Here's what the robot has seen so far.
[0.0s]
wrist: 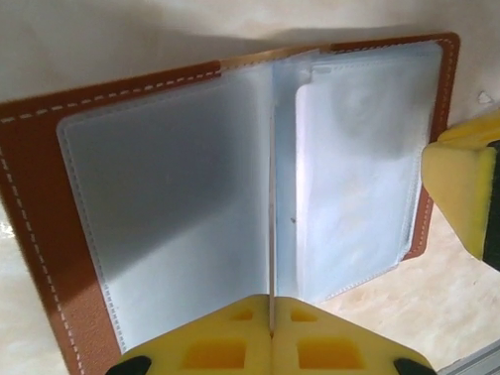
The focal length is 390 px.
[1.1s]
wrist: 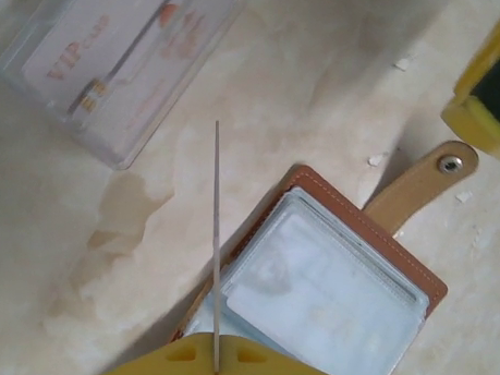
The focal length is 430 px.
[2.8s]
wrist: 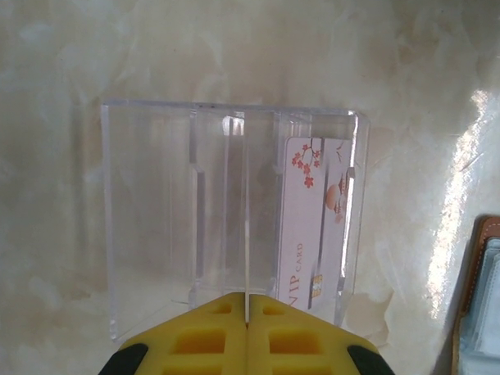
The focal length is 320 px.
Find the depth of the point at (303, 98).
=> Approx. 17.7 centimetres
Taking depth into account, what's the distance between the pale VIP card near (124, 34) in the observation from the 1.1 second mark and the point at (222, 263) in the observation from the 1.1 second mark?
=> Approx. 11.1 centimetres
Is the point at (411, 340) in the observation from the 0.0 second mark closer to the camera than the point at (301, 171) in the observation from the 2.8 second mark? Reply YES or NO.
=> NO
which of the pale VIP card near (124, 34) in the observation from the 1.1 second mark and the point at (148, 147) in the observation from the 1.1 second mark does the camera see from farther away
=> The point at (148, 147) in the observation from the 1.1 second mark
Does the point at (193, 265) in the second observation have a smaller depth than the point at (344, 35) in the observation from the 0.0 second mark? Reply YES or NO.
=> NO
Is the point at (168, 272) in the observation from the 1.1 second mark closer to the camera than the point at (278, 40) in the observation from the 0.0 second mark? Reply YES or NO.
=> NO
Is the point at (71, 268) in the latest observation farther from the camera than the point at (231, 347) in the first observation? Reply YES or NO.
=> YES
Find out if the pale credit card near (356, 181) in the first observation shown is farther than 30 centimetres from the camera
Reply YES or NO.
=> NO
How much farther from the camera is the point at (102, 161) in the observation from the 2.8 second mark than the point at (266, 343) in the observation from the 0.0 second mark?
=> 12.0 centimetres
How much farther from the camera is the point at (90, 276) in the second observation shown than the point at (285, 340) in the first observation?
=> 12.2 centimetres
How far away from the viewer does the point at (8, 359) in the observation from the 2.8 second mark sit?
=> Approx. 21.4 centimetres
